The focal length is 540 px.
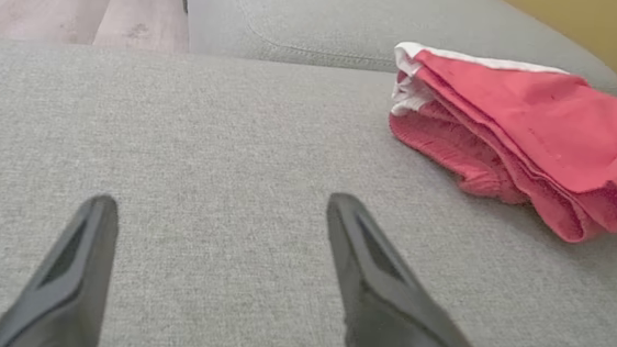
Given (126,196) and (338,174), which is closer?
(126,196)

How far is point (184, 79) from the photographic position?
1.227 feet

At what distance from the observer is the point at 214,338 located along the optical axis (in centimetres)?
19.1

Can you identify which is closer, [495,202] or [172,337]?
[172,337]

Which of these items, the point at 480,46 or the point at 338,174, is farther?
the point at 480,46

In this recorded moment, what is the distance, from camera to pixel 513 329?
231 millimetres

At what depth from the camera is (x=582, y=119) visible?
1.015 ft

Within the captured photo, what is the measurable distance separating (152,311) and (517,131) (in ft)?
0.649

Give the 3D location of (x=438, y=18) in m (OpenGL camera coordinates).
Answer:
(0.175, 0.214, -0.775)

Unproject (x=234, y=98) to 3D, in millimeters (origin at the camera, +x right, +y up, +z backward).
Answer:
(-50, 50, -356)

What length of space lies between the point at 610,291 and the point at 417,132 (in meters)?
0.128

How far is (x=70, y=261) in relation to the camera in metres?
0.082

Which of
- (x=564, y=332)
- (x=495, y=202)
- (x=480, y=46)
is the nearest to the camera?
(x=564, y=332)

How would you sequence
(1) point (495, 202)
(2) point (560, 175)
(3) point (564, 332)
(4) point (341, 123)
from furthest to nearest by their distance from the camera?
1. (4) point (341, 123)
2. (1) point (495, 202)
3. (2) point (560, 175)
4. (3) point (564, 332)

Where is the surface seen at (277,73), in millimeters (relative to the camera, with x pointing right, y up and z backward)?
(-26, 80, -428)

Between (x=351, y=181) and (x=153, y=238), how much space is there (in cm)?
11.5

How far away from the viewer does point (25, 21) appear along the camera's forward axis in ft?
4.664

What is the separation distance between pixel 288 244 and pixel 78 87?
18.5 centimetres

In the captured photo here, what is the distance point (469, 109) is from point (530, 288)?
0.095 meters

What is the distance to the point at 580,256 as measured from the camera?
0.928 ft

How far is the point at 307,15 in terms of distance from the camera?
70.2cm

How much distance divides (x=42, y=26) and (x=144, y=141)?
53.81 inches

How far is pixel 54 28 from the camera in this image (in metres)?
1.416
